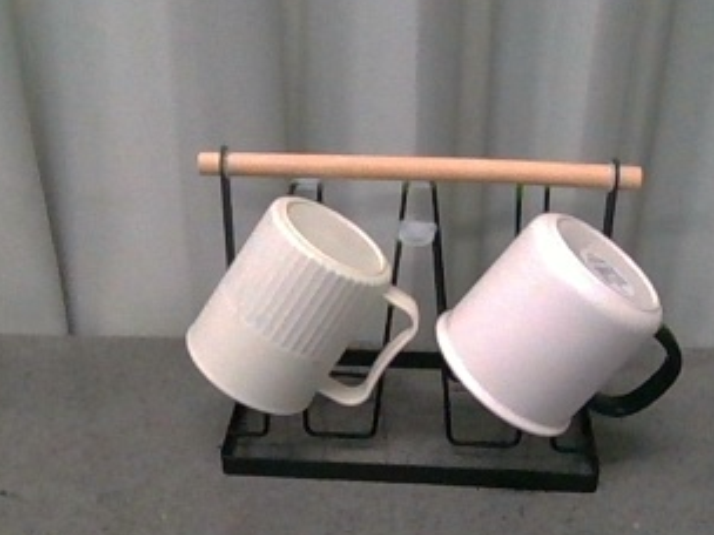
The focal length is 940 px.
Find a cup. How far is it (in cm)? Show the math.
Position in the image: (304, 285)
Endpoints: (250, 407), (365, 235)
Apparent size = sqrt((365 - 250)^2 + (407 - 235)^2) = 207 px
Physical size: about 11.4 cm
Depth = focal length * physical size / apparent size = 940 * 11.4 / 207 = 51.8 cm
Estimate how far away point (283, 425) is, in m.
0.600
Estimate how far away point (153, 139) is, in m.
0.630
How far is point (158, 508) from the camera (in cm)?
54.0
